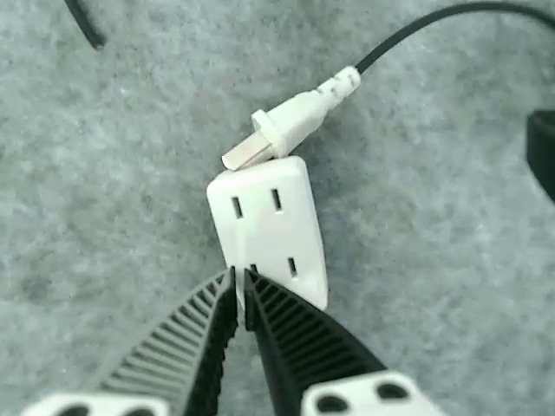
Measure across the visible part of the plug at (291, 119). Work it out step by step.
Real size ≈ 1.3 cm
Edges: (283, 102), (302, 140)
Size in the image = √((302 − 283)² + (140 − 102)²) = 42 px
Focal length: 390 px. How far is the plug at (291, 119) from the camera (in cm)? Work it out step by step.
Depth = focal length × real size ÷ size in the image = 390 × 1.3 ÷ 42 = 12.1 cm
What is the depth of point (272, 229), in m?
0.114
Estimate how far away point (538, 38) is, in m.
0.160
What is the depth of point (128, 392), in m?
0.075
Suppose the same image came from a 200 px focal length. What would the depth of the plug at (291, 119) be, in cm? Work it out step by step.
Depth = focal length × real size ÷ size in the image = 200 × 1.3 ÷ 42 = 6.2 cm
